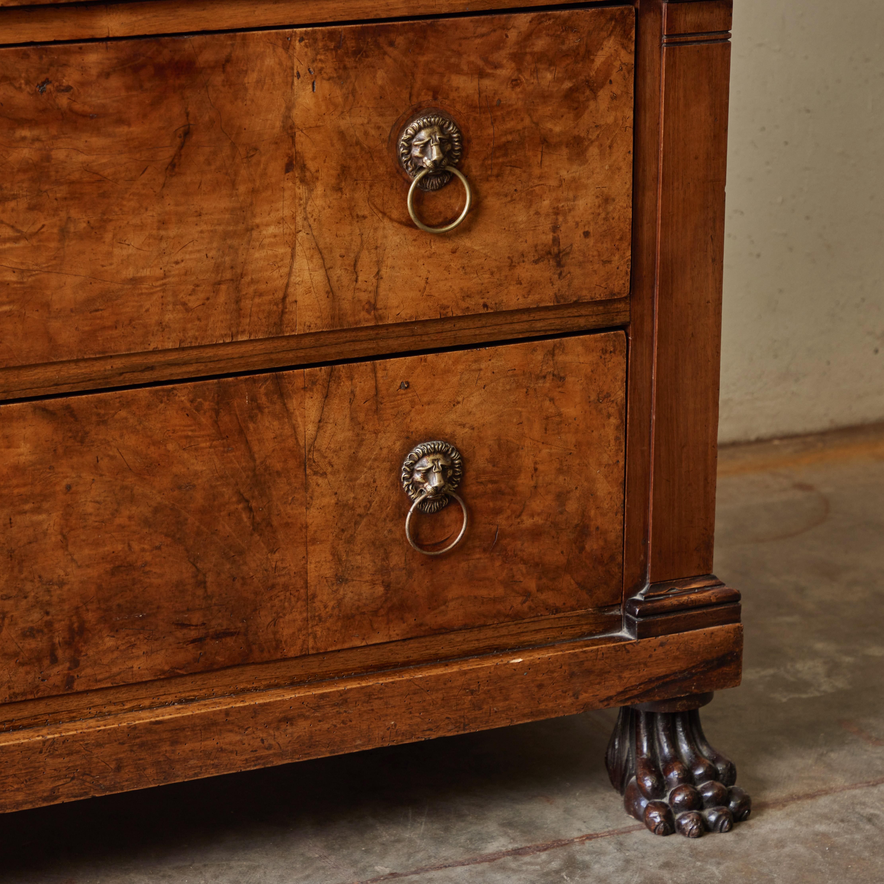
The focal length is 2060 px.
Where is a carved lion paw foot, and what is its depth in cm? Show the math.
Position in the image: (673, 774)
Opposite edges: (616, 725), (733, 826)
Size in the image = √((733 - 616)² + (826 - 725)²) = 155 px
True size ≈ 13.2 cm
Distance from the camera = focal length × true size / size in the image = 2060 × 13.2 / 155 = 175.4 cm
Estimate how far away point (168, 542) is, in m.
1.565
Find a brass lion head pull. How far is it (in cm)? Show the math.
Position in the image: (432, 160)
Opposite edges: (427, 112), (440, 232)
Size in the image = √((440 - 427)² + (232 - 112)²) = 121 px
True size ≈ 9.0 cm
Distance from the camera = focal length × true size / size in the image = 2060 × 9.0 / 121 = 153.2 cm
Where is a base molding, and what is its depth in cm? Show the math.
Position in the image: (681, 606)
Opposite edges: (623, 617), (740, 597)
Size in the image = √((740 - 623)² + (617 - 597)²) = 119 px
True size ≈ 9.8 cm
Distance from the camera = focal length × true size / size in the image = 2060 × 9.8 / 119 = 169.6 cm
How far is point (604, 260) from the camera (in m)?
1.618
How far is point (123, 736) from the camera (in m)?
1.587
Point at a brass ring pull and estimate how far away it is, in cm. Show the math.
Position in the image: (432, 484)
Opposite edges: (432, 441), (432, 554)
Size in the image = 554 - 441 = 113 px
True size ≈ 8.8 cm
Distance from the camera = focal length × true size / size in the image = 2060 × 8.8 / 113 = 160.4 cm
